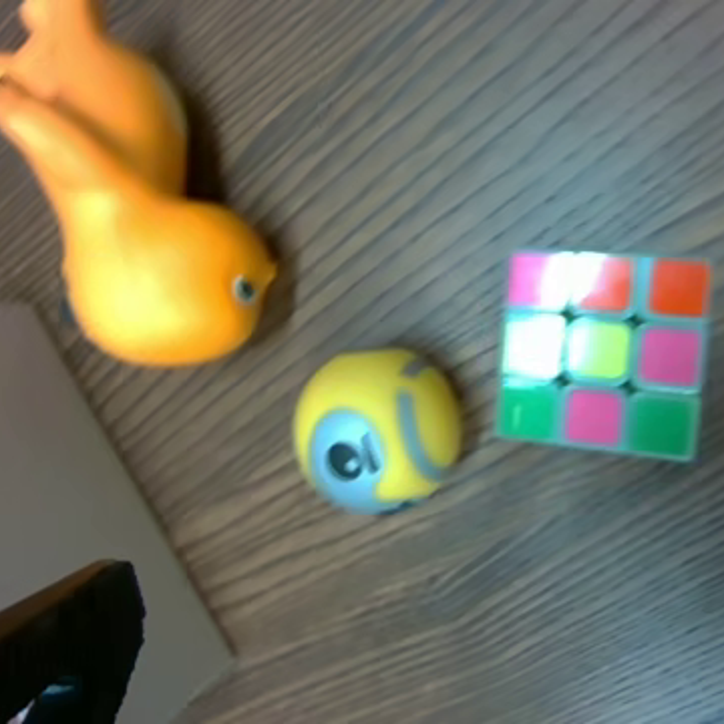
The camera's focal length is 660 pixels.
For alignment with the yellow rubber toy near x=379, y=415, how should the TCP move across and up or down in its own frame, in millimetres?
left: 19 mm / down: 29 mm
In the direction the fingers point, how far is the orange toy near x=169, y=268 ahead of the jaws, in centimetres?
14.1 cm
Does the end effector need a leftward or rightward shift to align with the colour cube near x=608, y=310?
right
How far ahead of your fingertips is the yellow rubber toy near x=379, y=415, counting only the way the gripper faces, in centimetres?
10.6 cm
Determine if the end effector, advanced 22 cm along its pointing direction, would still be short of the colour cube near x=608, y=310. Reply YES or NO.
NO
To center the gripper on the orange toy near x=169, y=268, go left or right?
left
